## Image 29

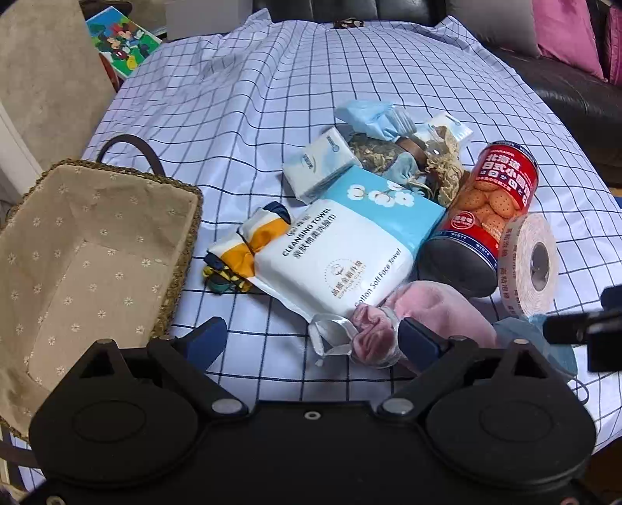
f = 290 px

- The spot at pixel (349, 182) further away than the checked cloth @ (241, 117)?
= no
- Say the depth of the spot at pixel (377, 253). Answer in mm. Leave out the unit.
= 210
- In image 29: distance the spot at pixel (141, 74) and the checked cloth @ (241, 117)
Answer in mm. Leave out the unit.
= 483
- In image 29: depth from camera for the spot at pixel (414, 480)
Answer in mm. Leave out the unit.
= 38
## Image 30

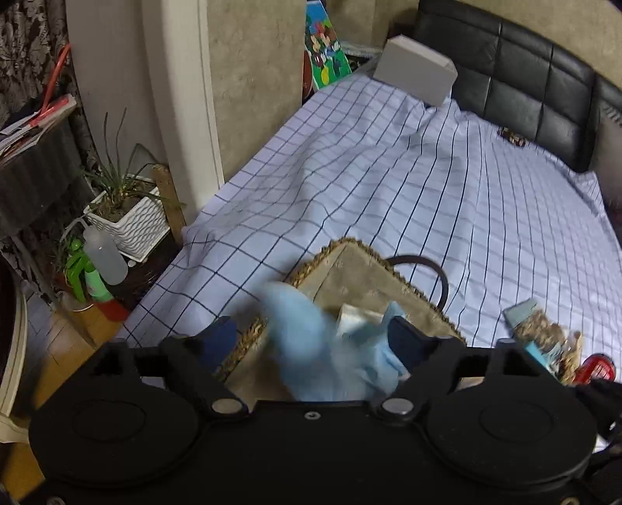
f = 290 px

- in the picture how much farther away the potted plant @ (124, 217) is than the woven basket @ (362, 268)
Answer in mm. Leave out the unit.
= 158
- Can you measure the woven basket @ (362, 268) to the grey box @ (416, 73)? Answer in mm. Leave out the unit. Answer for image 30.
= 599
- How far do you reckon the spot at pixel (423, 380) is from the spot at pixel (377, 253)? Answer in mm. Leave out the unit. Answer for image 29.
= 146
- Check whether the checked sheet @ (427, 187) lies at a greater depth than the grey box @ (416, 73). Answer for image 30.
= no
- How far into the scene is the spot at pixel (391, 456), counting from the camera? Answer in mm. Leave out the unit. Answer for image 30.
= 45
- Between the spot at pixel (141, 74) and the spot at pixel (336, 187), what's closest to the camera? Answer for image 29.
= spot at pixel (336, 187)
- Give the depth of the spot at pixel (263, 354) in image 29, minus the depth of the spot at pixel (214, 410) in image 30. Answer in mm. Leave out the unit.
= 166
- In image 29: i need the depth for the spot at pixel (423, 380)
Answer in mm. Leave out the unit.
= 68
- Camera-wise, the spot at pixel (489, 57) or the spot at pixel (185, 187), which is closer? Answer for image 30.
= spot at pixel (185, 187)
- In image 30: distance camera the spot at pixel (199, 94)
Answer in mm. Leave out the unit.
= 347
